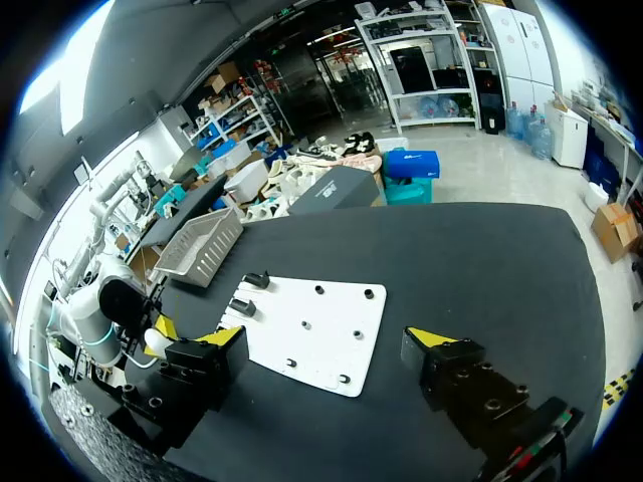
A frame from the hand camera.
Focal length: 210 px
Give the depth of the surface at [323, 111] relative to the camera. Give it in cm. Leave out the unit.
376.3
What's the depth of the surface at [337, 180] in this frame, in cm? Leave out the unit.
82.7
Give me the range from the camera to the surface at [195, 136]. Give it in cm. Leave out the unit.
362.1
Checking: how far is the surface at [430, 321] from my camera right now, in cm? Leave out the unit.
23.6
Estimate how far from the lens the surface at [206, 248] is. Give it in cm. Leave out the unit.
48.6
